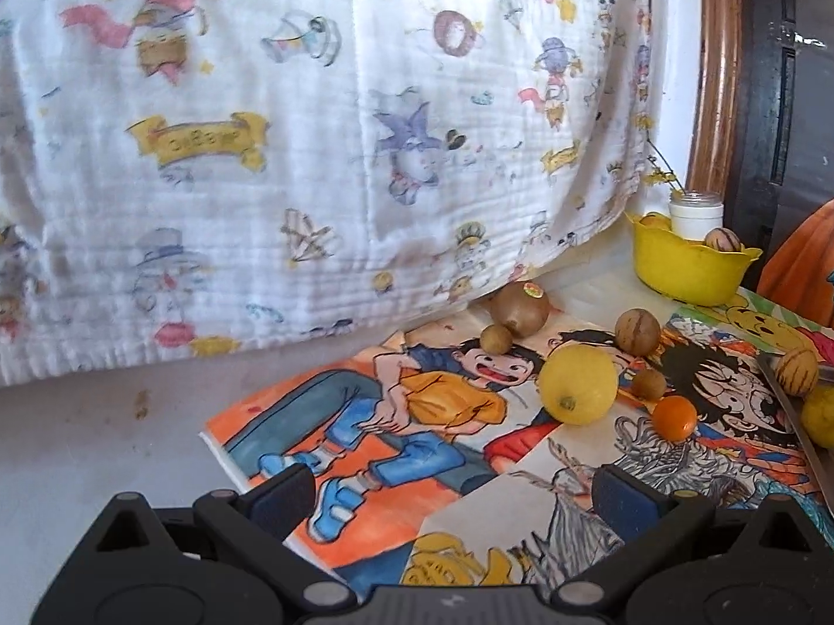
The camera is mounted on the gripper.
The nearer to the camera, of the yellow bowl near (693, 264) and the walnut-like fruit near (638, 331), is the walnut-like fruit.
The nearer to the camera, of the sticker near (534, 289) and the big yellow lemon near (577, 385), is the big yellow lemon.
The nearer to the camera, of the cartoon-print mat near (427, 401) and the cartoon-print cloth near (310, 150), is the cartoon-print cloth.
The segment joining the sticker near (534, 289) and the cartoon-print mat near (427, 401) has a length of 164 mm.
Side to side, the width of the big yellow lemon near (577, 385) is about 55 mm.
